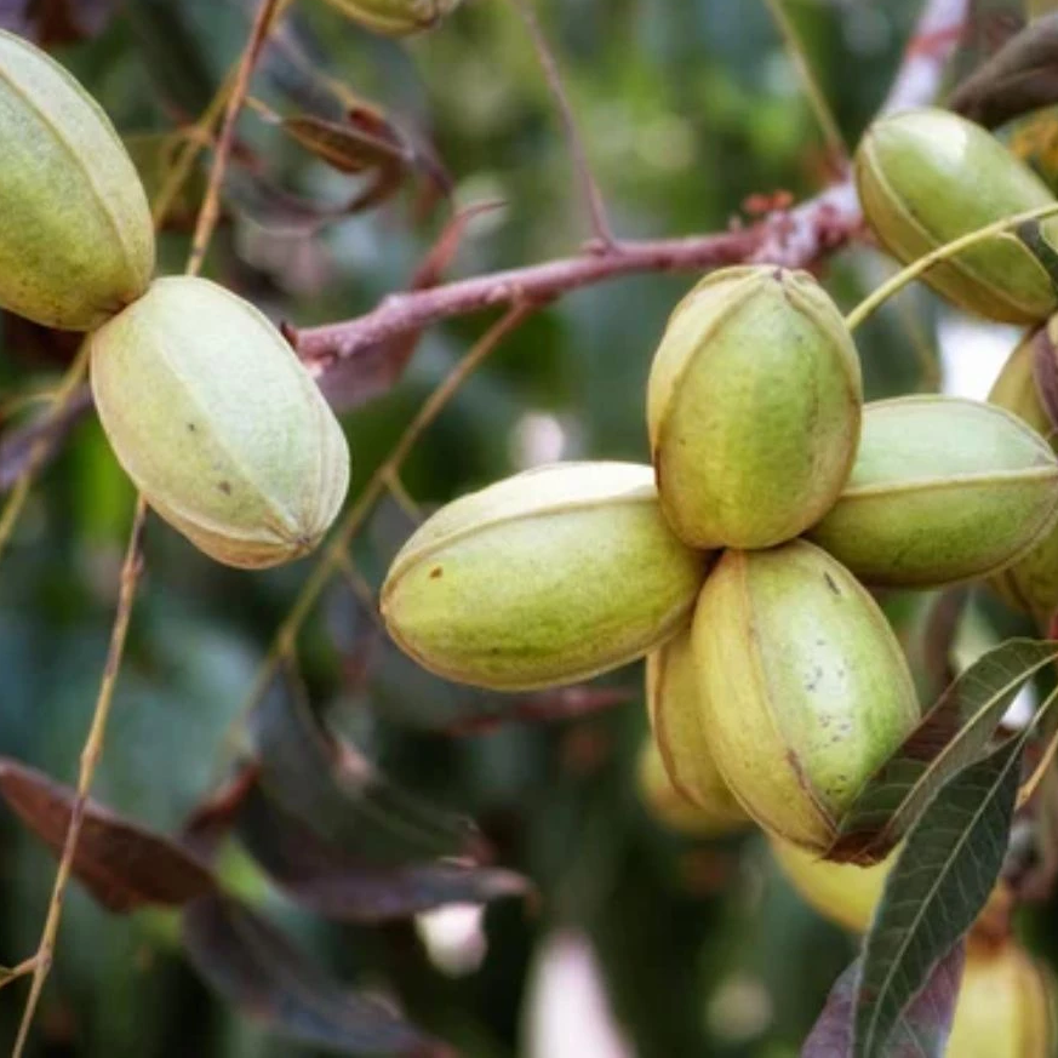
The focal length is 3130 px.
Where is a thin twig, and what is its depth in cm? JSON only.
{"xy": [233, 116], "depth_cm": 50.7}
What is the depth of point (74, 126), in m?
0.438
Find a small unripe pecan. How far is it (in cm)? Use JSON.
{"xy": [541, 578], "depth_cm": 43.8}
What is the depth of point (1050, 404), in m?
0.484
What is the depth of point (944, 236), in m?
0.497
